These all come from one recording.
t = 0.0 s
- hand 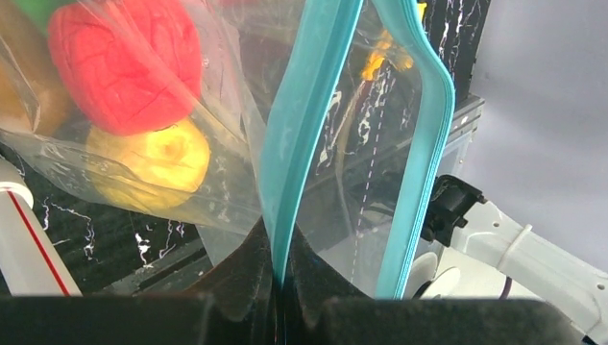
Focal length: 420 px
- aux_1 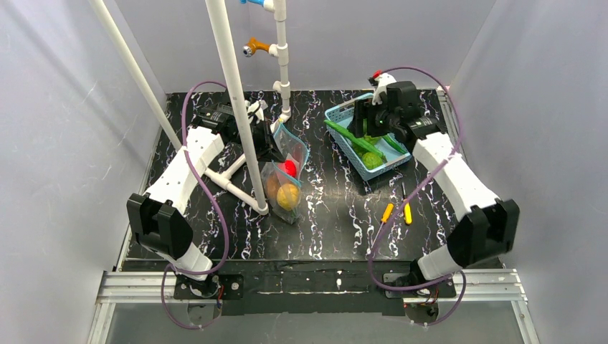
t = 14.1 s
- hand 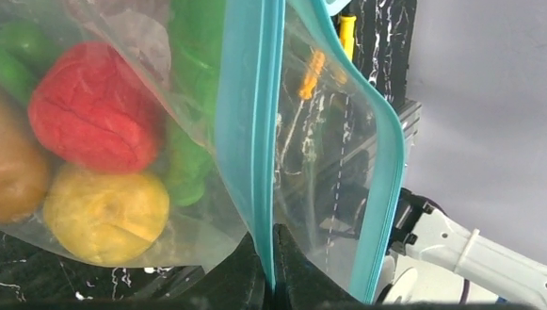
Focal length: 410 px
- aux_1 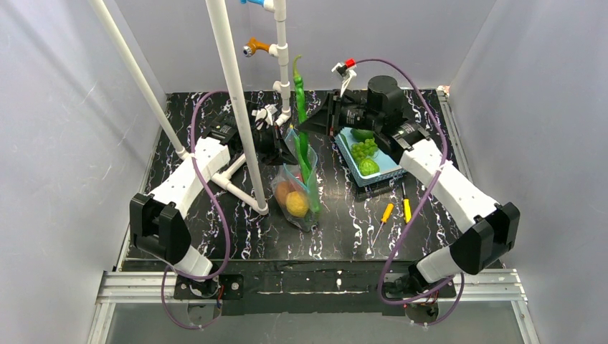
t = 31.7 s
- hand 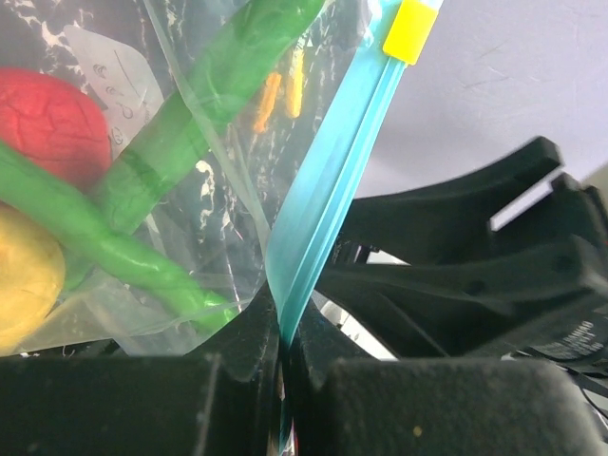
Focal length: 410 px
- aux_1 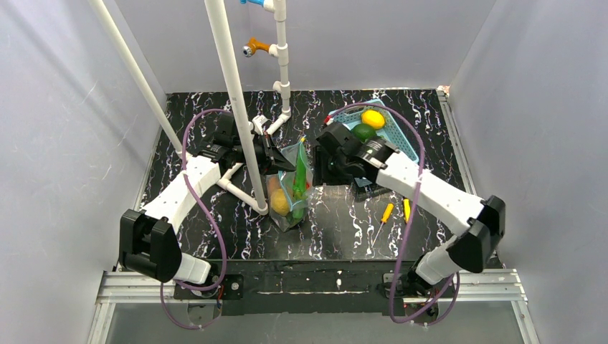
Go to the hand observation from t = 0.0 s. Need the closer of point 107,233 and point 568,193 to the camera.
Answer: Point 107,233.
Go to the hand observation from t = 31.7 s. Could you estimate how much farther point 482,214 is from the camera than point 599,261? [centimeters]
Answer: 7.2 centimeters.
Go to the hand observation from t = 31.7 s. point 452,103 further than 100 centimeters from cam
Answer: No.
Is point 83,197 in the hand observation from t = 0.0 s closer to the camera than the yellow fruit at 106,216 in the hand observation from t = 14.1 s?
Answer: No.
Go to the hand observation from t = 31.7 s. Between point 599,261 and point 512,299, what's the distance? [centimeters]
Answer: 3.3 centimeters.
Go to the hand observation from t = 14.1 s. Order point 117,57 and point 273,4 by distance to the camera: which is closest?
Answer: Point 273,4.
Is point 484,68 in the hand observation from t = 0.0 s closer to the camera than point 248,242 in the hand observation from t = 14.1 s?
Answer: No.
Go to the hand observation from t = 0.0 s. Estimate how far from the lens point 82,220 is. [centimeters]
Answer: 33.3 centimeters.
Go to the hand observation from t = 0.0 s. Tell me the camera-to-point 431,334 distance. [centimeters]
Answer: 3.2 centimeters.
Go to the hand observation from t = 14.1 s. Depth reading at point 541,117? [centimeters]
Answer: 64.3 centimeters.
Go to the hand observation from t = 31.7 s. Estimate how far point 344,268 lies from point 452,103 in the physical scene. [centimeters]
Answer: 59.2 centimeters.
